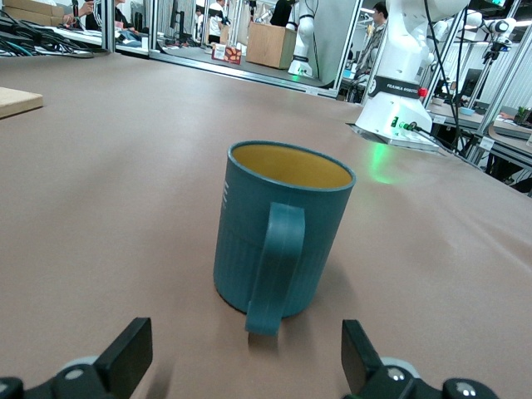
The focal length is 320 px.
Input: To get the cup at (287, 191) straight ahead of the gripper, up or down in its camera view?
Output: up
Input: What's the horizontal offset of the cup at (287, 191) from the tool tip in this view (centimeters)? Use signs: + is right.
Output: 2.0
